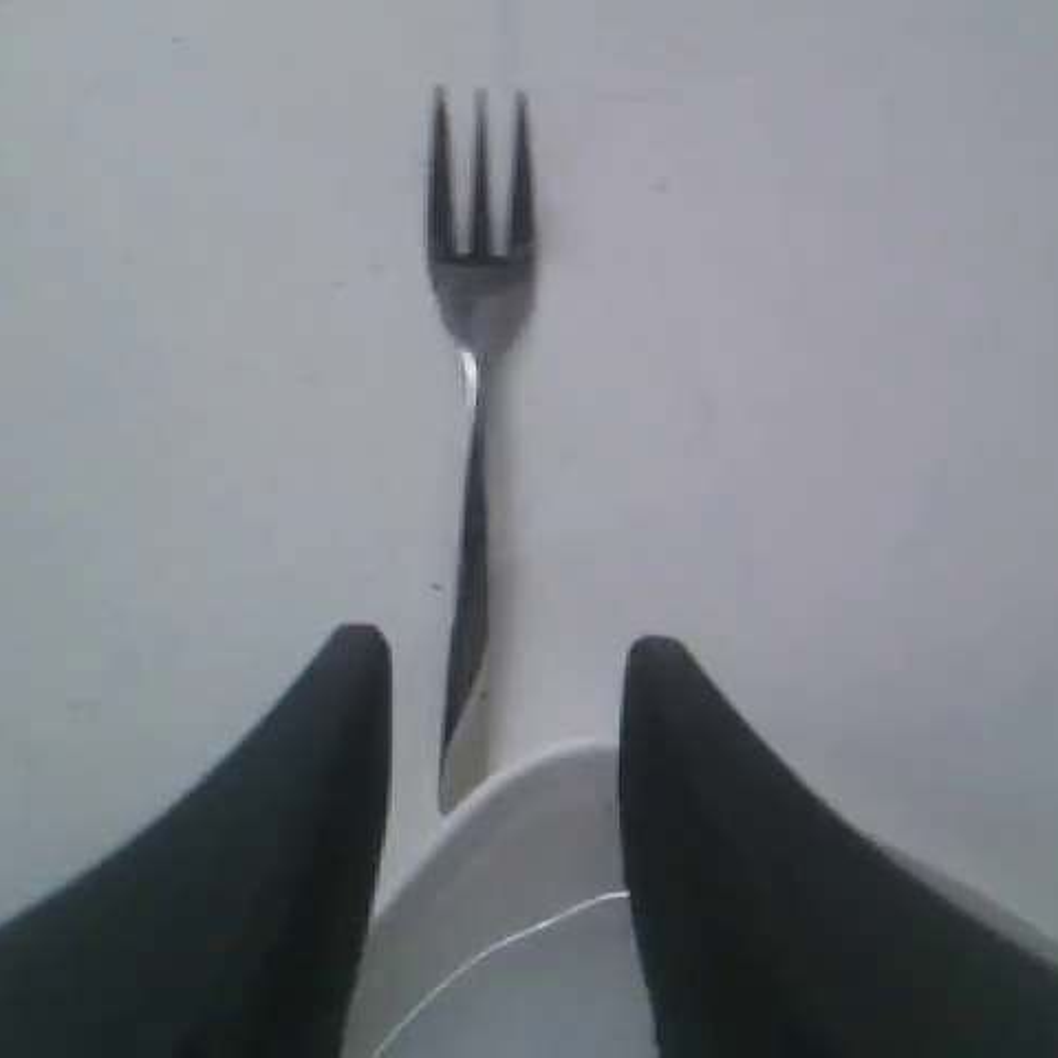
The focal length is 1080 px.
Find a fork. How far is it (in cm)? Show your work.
Pixel: (483, 281)
Edges: (480, 91), (480, 735)
Span in pixels = 735 − 91 = 644 px
Physical span ≈ 14.3 cm
Distance = focal length × physical span ÷ span in pixels = 1080 × 14.3 ÷ 644 = 24.0 cm
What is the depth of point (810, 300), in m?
0.246
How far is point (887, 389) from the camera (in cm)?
24.7
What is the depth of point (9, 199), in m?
0.239
